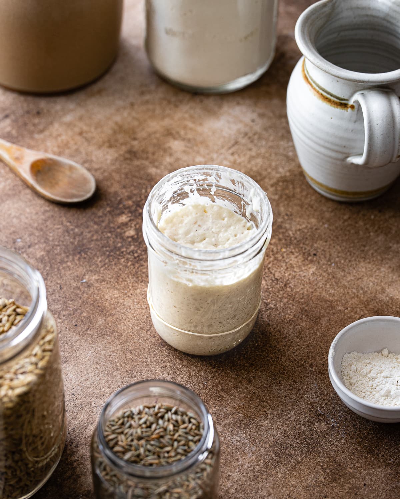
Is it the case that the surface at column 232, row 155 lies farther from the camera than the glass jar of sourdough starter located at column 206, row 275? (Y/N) Y
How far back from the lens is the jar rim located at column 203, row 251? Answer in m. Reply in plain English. The distance between the lens and the jar rim located at column 203, row 251 is 0.544 m.
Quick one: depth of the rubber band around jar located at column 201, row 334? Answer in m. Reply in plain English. Measured from the camera, the rubber band around jar located at column 201, row 334 is 0.596 m away.
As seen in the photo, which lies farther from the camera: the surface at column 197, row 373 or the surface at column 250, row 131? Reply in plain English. For the surface at column 197, row 373 versus the surface at column 250, row 131, the deeper object is the surface at column 250, row 131.
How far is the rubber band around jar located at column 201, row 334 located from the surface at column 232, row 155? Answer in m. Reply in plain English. The distance separating the rubber band around jar located at column 201, row 334 and the surface at column 232, row 155 is roughly 0.222 m.
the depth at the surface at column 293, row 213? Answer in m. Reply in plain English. Measured from the camera, the surface at column 293, row 213 is 0.723 m away.
